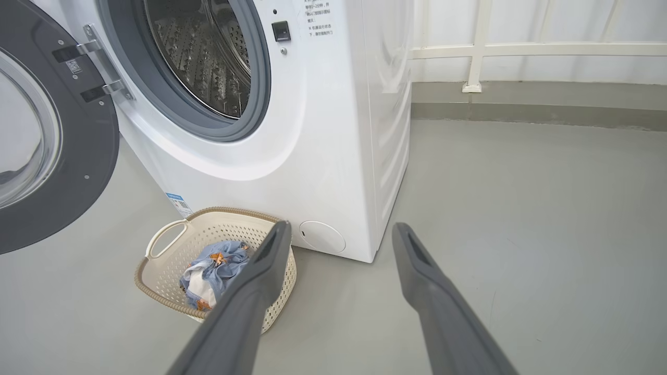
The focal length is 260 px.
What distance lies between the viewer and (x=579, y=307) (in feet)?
1.370

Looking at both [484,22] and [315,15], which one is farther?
[484,22]

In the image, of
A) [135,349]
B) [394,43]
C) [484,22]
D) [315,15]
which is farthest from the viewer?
[484,22]

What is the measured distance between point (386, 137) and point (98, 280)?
79.8 cm

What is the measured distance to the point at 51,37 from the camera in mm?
390

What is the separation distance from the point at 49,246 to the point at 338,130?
1.049m

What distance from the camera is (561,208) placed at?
58.9 centimetres

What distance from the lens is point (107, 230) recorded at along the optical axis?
0.802m

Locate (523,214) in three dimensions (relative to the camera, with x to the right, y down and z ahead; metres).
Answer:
(0.445, 0.065, 0.595)

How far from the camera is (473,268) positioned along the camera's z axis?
51.0cm

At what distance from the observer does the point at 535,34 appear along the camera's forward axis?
2.855 ft

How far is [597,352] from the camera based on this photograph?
364mm

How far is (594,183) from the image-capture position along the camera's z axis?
0.633 m

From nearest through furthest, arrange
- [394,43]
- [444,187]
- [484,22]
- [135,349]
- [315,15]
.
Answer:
1. [315,15]
2. [394,43]
3. [135,349]
4. [444,187]
5. [484,22]

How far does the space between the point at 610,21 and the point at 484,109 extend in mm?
428

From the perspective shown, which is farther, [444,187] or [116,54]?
[444,187]

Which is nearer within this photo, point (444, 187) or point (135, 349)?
point (135, 349)

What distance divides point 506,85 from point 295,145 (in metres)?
1.042

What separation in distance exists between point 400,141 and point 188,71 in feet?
1.631

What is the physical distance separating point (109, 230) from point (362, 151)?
2.917 feet

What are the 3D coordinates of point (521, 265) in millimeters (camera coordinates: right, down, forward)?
(368, 155, 496)

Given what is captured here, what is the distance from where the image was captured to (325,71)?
311 mm

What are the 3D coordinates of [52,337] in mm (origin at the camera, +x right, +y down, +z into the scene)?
(-617, 333, 525)
